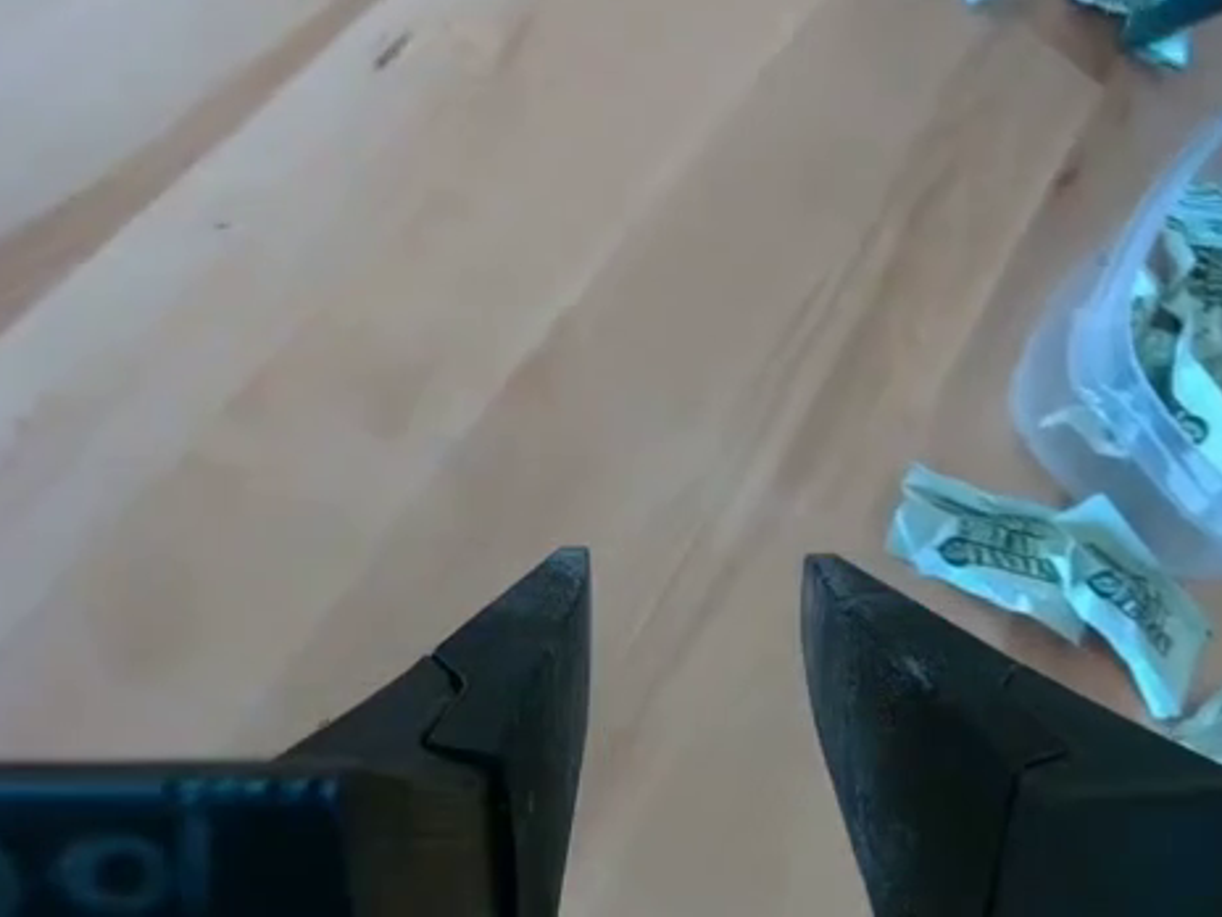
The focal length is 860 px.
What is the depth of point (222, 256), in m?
0.190
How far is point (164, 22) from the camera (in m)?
0.201
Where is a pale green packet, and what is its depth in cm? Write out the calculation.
Position in the image: (983, 538)
Edge pixels: (902, 504), (1068, 579)
Size in pixels = √((1068 − 902)² + (579 − 504)²) = 182 px
Physical size ≈ 4.8 cm
Depth = focal length × physical size ÷ size in pixels = 860 × 4.8 ÷ 182 = 22.7 cm
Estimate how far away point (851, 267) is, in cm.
23.2
